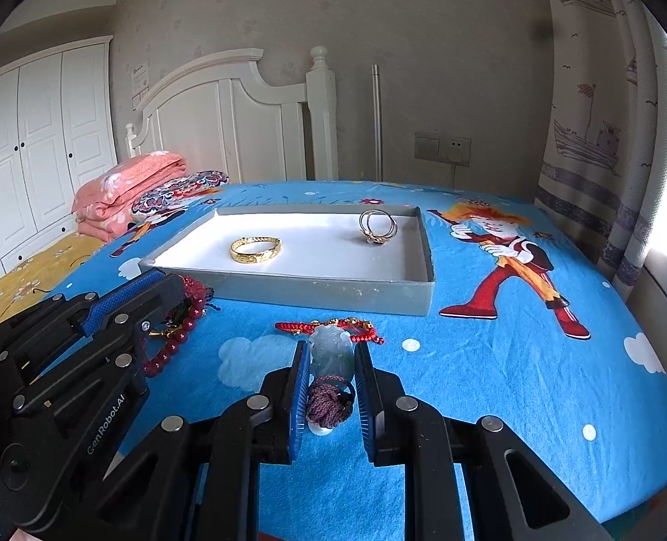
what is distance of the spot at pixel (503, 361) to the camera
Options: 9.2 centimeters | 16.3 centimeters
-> 16.3 centimeters
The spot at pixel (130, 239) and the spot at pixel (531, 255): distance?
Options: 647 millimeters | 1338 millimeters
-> 647 millimeters
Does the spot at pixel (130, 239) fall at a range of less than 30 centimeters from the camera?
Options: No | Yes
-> No
